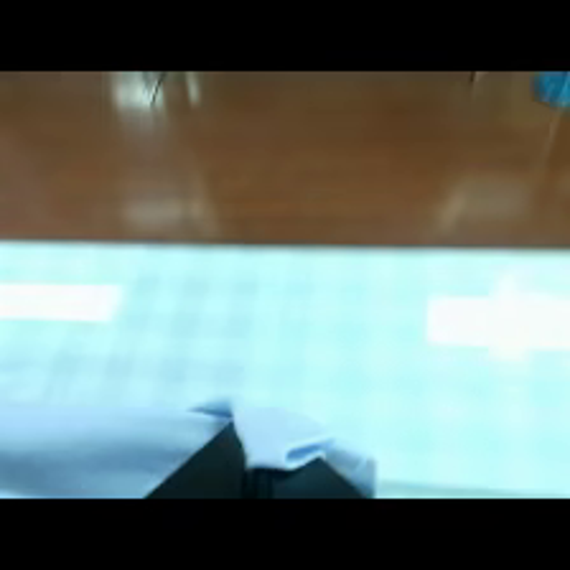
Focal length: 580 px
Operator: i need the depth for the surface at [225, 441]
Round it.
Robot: 17 centimeters
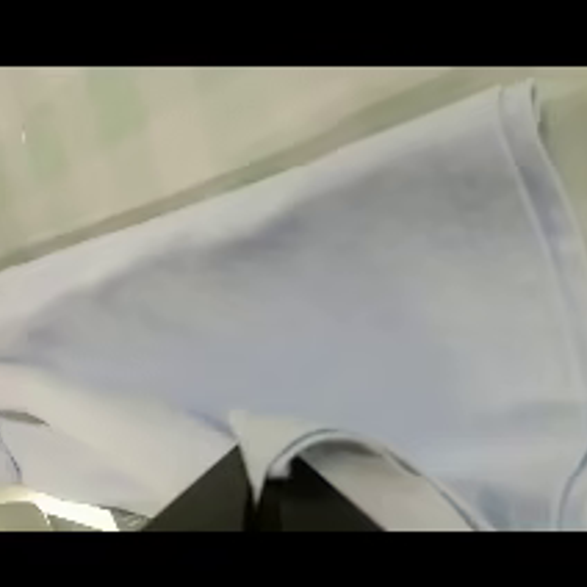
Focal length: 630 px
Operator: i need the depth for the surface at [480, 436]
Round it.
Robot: 23 centimeters
